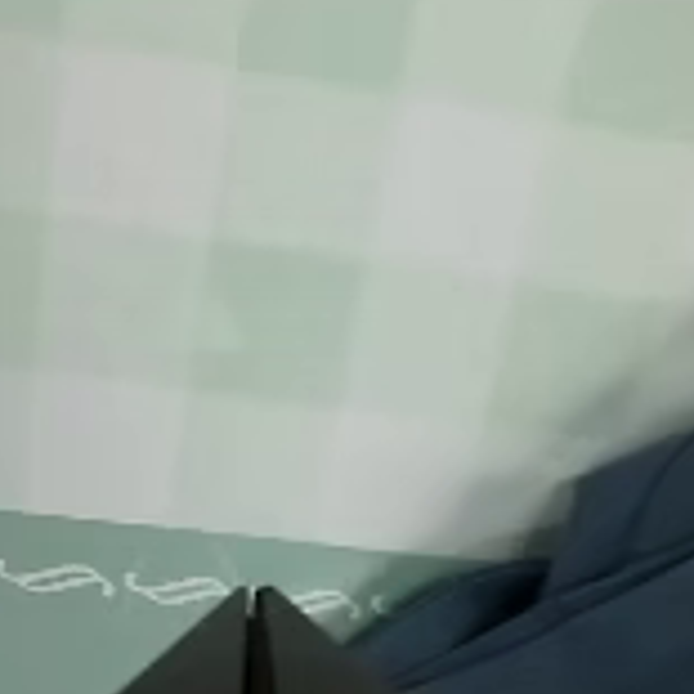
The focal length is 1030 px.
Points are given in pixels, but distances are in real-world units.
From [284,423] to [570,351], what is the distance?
80 mm

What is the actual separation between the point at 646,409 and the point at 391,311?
7.8cm

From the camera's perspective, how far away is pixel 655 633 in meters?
0.28

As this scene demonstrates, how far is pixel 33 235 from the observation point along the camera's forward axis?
25.7 cm

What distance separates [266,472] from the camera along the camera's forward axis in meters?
0.28

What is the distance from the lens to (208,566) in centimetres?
28.8

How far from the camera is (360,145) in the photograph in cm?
26.3

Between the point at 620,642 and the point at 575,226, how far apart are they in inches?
4.42

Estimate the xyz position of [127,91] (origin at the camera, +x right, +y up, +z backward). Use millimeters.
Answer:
(-53, 62, -250)

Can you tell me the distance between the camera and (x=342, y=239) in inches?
10.55

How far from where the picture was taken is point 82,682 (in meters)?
0.30

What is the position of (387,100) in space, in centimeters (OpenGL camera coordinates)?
(1.0, 6.1, -26.1)

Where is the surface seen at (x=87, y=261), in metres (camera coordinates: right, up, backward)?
(-0.067, 0.022, -0.261)

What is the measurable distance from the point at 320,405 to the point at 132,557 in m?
0.07

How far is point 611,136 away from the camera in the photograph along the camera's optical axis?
0.897 ft

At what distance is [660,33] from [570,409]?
0.10 meters

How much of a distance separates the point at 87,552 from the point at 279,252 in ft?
0.33

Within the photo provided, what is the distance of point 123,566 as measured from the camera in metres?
0.28
